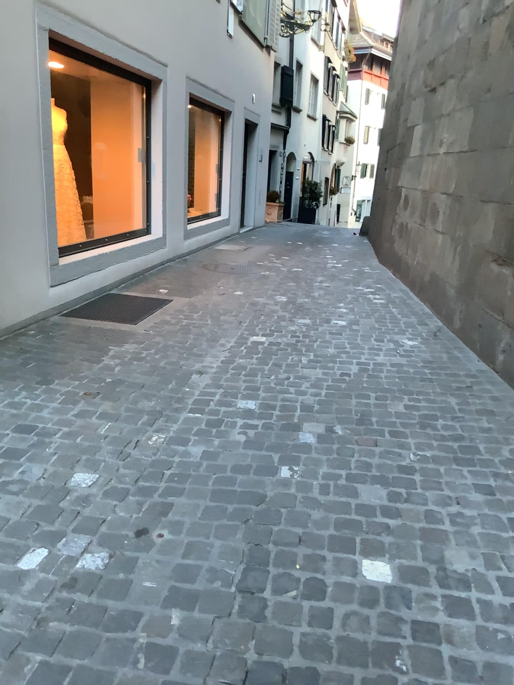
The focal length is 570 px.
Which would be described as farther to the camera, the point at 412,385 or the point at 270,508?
the point at 412,385

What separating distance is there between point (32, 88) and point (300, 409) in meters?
2.86

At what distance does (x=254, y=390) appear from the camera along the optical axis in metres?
3.21

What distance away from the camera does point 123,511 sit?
2094mm

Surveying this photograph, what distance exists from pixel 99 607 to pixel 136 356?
2.17 metres

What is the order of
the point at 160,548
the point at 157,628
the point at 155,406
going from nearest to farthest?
the point at 157,628 < the point at 160,548 < the point at 155,406

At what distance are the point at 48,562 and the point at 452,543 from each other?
1334 millimetres

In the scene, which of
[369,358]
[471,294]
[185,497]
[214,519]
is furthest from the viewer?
[471,294]

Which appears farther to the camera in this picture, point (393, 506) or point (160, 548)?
point (393, 506)

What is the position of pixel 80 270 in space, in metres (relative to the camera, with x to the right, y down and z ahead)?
(-1.49, -0.55, 4.82)

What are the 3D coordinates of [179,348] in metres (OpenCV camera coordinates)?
(-0.52, 0.09, 3.88)

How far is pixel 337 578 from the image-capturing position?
5.77 ft

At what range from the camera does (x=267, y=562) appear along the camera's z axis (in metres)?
1.83

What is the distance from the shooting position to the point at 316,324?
4.55 metres

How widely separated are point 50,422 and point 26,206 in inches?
73.6

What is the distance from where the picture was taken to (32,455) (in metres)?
2.42

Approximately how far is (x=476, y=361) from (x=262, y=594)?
255cm

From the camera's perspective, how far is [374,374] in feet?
11.4

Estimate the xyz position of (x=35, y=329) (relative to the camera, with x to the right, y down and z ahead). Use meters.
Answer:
(-1.59, -0.04, 4.10)

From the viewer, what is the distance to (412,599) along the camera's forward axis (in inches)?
66.1

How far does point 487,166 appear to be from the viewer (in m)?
4.12

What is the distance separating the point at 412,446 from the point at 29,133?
10.5ft

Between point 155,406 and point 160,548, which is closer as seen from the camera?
point 160,548
